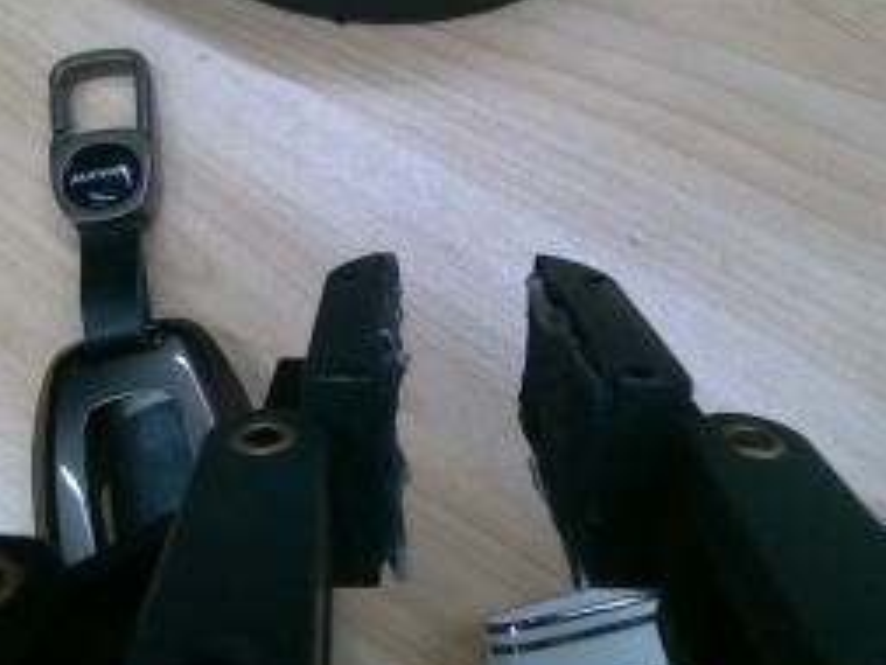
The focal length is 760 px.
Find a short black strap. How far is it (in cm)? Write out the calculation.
Pixel: (117, 299)
Edge pixels: (81, 288), (144, 285)
Size in the image = sqrt((144 - 81)^2 + (288 - 285)^2) = 63 px
Actual size ≈ 1.2 cm
Depth = focal length * actual size / size in the image = 760 * 1.2 / 63 = 14.5 cm
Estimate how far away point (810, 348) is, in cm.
16.1
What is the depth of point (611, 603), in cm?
12.3
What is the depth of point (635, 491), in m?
0.07
